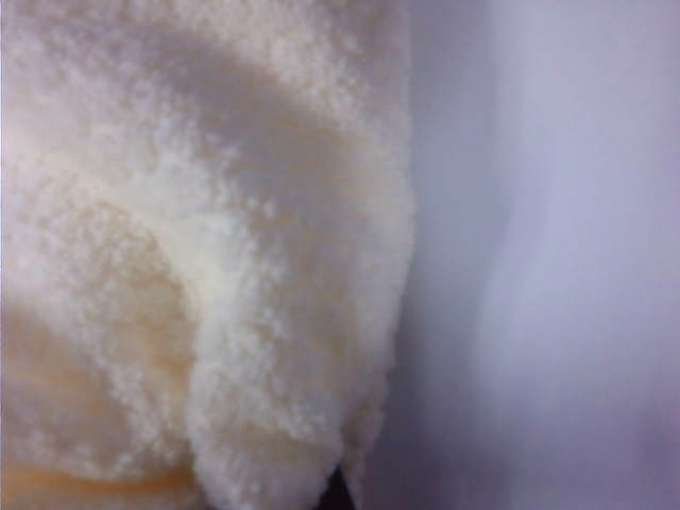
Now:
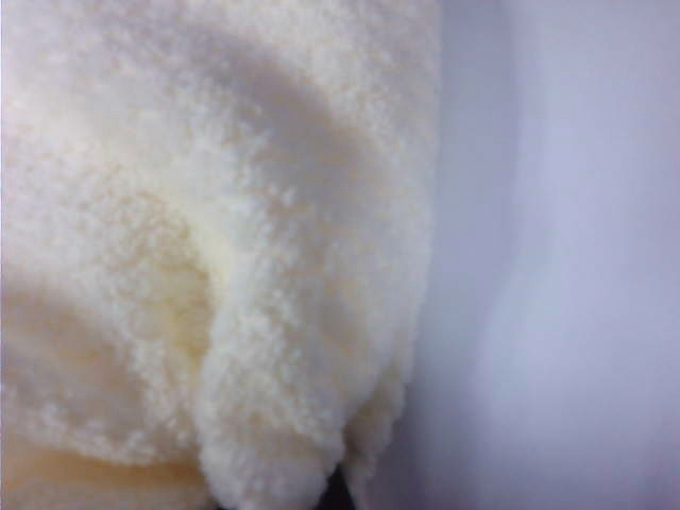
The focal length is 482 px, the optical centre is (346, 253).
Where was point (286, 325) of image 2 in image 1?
moved
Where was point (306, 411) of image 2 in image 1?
moved
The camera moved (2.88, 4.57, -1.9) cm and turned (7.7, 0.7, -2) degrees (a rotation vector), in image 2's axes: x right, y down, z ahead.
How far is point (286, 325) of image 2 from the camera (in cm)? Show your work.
Same point in image 1: it moved, so can't triangulate
Depth ≈ 9.2 cm
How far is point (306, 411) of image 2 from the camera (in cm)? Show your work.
Same point in image 1: it moved, so can't triangulate
Depth ≈ 8.8 cm
